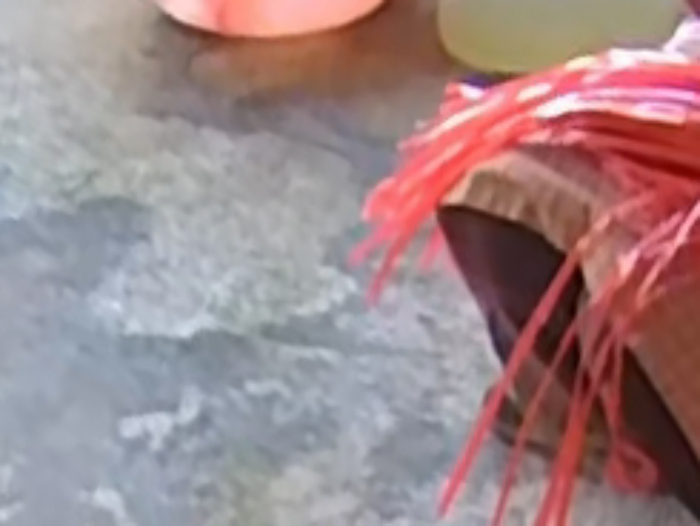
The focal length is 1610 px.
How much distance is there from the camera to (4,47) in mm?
1663

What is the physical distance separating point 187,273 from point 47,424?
20.8 centimetres

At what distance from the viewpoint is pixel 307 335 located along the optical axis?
4.061 feet

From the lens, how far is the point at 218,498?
42.83 inches

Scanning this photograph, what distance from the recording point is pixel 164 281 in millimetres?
1305

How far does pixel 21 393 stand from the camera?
3.915ft

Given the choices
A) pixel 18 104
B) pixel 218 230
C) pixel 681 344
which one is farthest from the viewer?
pixel 18 104

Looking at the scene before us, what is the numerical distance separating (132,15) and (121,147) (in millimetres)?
259

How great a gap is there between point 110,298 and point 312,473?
265 millimetres

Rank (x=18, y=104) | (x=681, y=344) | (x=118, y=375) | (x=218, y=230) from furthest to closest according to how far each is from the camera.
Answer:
(x=18, y=104) > (x=218, y=230) > (x=118, y=375) > (x=681, y=344)

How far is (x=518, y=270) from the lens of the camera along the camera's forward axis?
2.590ft

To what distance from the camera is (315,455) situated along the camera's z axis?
3.680ft

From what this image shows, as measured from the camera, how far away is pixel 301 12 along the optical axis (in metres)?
1.640

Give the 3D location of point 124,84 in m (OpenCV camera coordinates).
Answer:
(-0.220, -0.174, 1.552)

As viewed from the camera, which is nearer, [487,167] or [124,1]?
[487,167]

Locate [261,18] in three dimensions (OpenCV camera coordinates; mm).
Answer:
(-91, -251, 1644)

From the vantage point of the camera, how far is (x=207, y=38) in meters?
1.641

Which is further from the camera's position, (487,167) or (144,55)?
(144,55)

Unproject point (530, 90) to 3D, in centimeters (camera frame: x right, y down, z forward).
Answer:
(8.5, -8.2, 77.0)

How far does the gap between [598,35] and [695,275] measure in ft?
3.358

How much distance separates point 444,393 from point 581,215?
1.622 feet

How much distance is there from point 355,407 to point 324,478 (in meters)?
0.078
